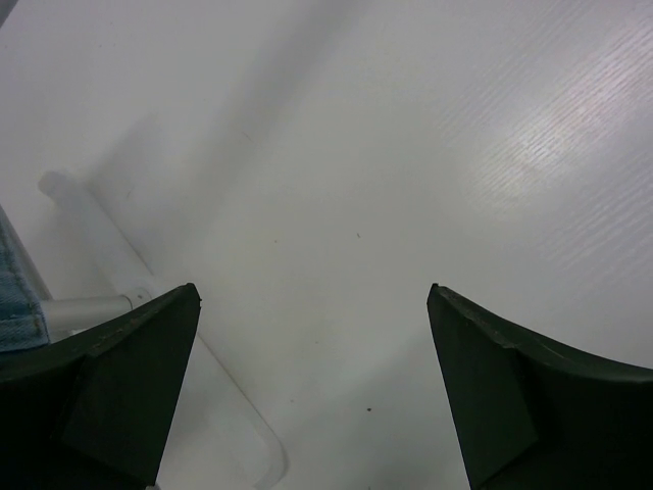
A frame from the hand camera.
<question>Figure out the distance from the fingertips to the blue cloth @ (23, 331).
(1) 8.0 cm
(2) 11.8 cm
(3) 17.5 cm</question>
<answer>2</answer>
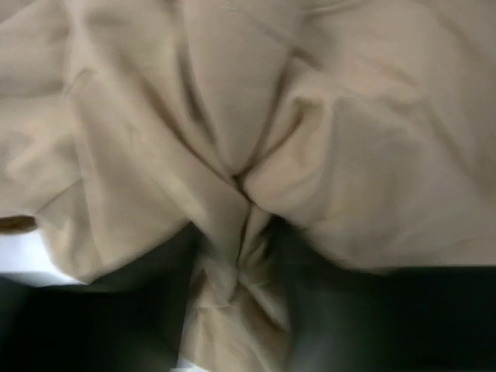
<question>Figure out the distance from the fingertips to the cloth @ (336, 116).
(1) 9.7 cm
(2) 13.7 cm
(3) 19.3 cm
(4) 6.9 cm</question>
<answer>4</answer>
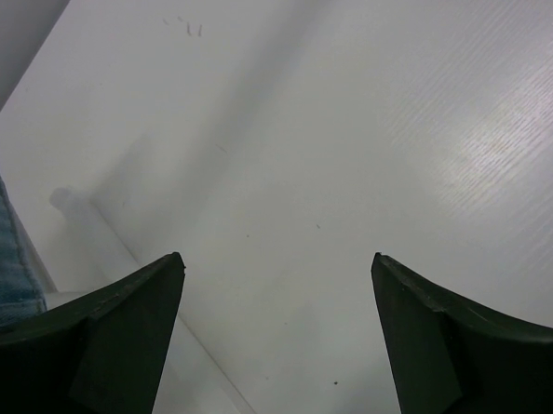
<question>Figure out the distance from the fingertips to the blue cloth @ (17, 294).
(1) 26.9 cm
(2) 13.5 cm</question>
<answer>2</answer>
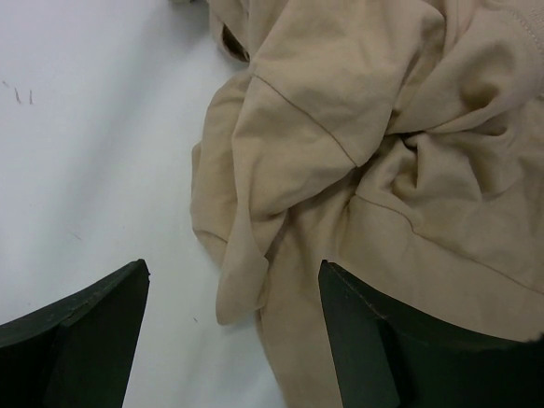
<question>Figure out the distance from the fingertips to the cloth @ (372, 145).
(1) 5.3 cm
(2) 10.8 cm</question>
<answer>2</answer>
